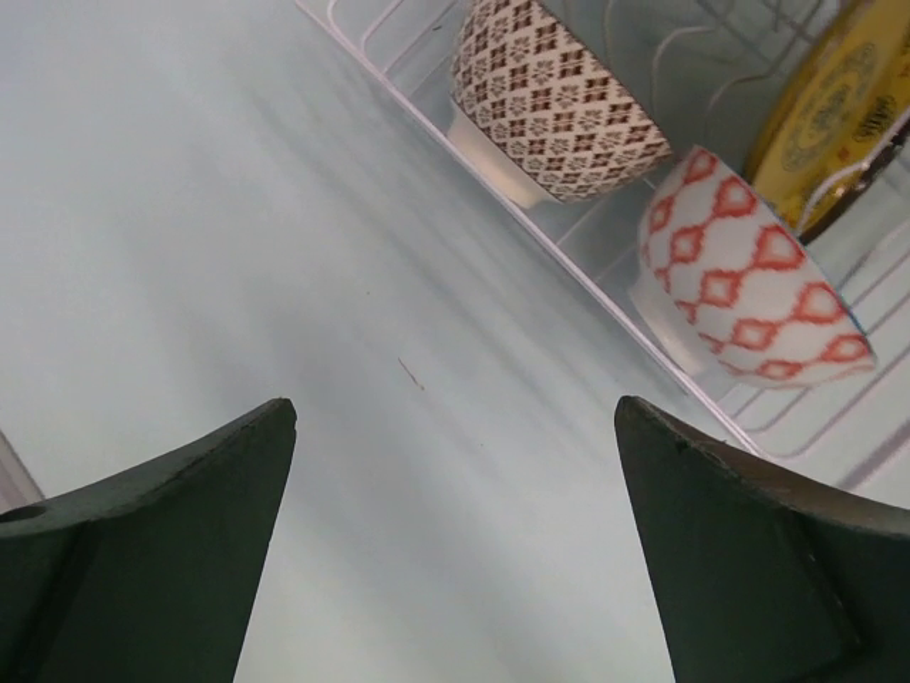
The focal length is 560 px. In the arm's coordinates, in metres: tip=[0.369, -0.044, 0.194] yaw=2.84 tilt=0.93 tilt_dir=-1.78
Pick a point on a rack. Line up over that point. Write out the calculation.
Rack: pixel (721, 56)
Where the gripper would land: (497, 389)
Error right in the image ≈ 0.131 m
Error up in the image ≈ 0.192 m
Image right, in the arm's axes = (cos(yaw), sin(yaw)) = (cos(2.84), sin(2.84)) = (-0.955, 0.297)
Image up, in the arm's axes = (-sin(yaw), cos(yaw)) = (-0.297, -0.955)
Move = error right × image right + error up × image up = 0.131 × (-0.955, 0.297) + 0.192 × (-0.297, -0.955) = (-0.182, -0.144) m
Target = tip + move = (0.369, -0.044) + (-0.182, -0.144) = (0.187, -0.188) m
Length of the move = √((-0.182)² + (-0.144)²) = 0.232 m
Lined up to begin with (within 0.02 m)? 0.232 ≥ 0.02, so no
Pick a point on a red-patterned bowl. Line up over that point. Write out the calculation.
Red-patterned bowl: pixel (741, 278)
Where the gripper would land: (497, 389)
Error right in the image ≈ 0.095 m
Error up in the image ≈ 0.043 m
Image right, in the arm's axes = (cos(yaw), sin(yaw)) = (cos(2.84), sin(2.84)) = (-0.955, 0.297)
Image up, in the arm's axes = (-sin(yaw), cos(yaw)) = (-0.297, -0.955)
Move = error right × image right + error up × image up = 0.095 × (-0.955, 0.297) + 0.043 × (-0.297, -0.955) = (-0.103, -0.013) m
Target = tip + move = (0.369, -0.044) + (-0.103, -0.013) = (0.266, -0.057) m
Length of the move = √((-0.103)² + (-0.013)²) = 0.104 m
Lined up to begin with (within 0.02 m)? 0.104 ≥ 0.02, so no
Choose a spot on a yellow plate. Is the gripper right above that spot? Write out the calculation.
Yellow plate: pixel (835, 84)
Where the gripper would land: (497, 389)
Error right in the image ≈ 0.149 m
Error up in the image ≈ 0.130 m
Image right, in the arm's axes = (cos(yaw), sin(yaw)) = (cos(2.84), sin(2.84)) = (-0.955, 0.297)
Image up, in the arm's axes = (-sin(yaw), cos(yaw)) = (-0.297, -0.955)
Move = error right × image right + error up × image up = 0.149 × (-0.955, 0.297) + 0.130 × (-0.297, -0.955) = (-0.181, -0.080) m
Target = tip + move = (0.369, -0.044) + (-0.181, -0.080) = (0.188, -0.124) m
Length of the move = √((-0.181)² + (-0.080)²) = 0.198 m
Lined up (within 0.02 m)? 0.198 ≥ 0.02, so no
